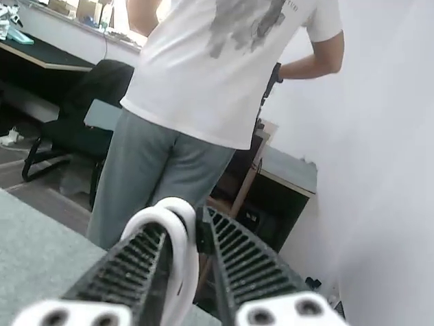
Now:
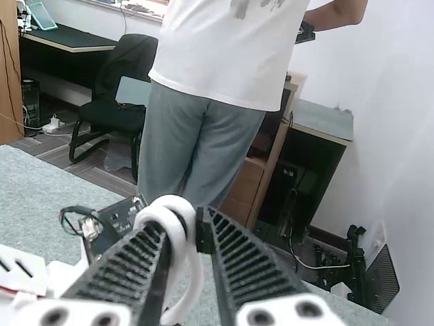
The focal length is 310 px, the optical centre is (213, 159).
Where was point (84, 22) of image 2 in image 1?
[64, 40]
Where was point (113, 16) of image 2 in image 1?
[95, 40]
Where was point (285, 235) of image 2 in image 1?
hidden
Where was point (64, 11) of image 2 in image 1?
[45, 27]
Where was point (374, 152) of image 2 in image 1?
[335, 207]
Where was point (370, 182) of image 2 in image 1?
[329, 236]
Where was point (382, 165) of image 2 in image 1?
[341, 220]
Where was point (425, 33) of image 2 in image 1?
[388, 101]
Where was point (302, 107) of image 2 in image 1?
[271, 155]
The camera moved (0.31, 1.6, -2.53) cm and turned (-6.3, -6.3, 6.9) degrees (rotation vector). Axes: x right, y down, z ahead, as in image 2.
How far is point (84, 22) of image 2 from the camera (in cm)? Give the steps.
Same point in image 1: (64, 40)
Lens distortion: small
With the camera's turn undone = (64, 40) rotated by (6.3, 6.3, -6.9) degrees = (83, 23)
Shift in x = 83 - 84 = -1 px, too small to triangulate
Depth by eye: about 206.0 cm
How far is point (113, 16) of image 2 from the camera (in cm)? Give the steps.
Same point in image 1: (95, 40)
Lens distortion: small
With the camera's turn undone = (95, 40) rotated by (6.3, 6.3, -6.9) degrees = (113, 18)
Shift in y = 18 - 16 = 2 px, too small to triangulate
Depth by eye: about 195.7 cm
